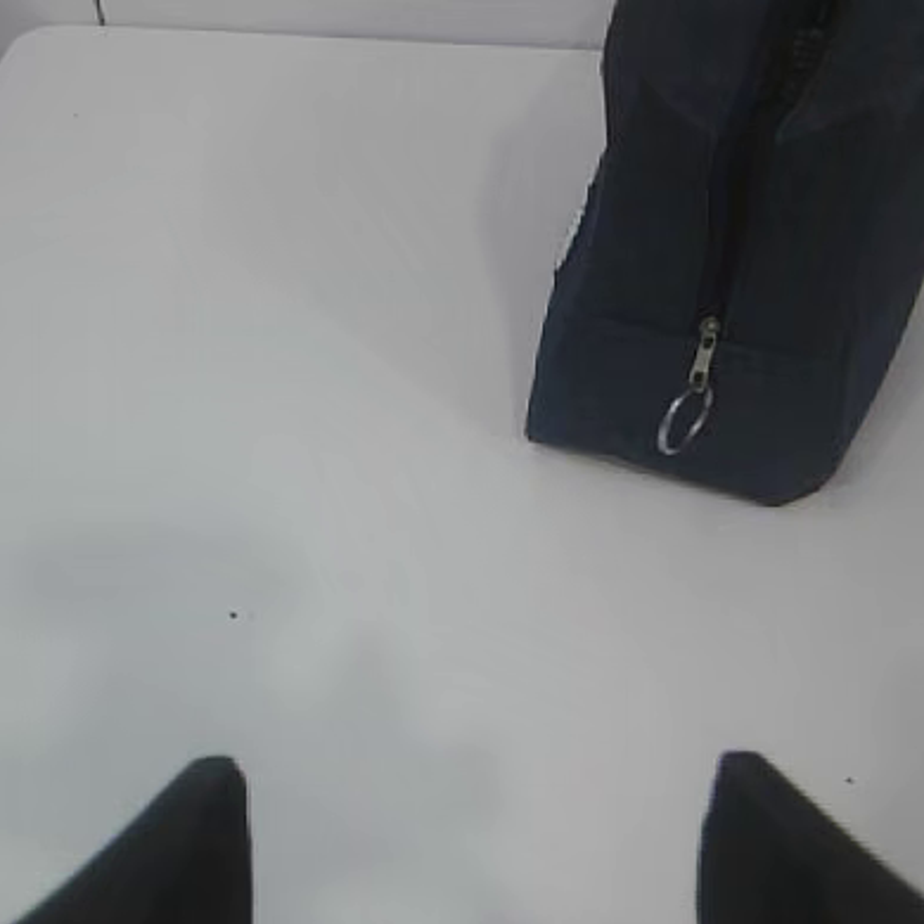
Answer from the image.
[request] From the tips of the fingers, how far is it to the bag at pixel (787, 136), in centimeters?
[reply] 24.9
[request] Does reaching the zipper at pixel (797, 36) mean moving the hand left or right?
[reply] right
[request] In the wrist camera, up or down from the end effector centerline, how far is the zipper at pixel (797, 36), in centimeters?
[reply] up by 8.6
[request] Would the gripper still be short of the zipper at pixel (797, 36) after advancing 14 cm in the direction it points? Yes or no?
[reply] yes
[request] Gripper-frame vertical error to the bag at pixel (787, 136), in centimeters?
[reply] up by 6.2
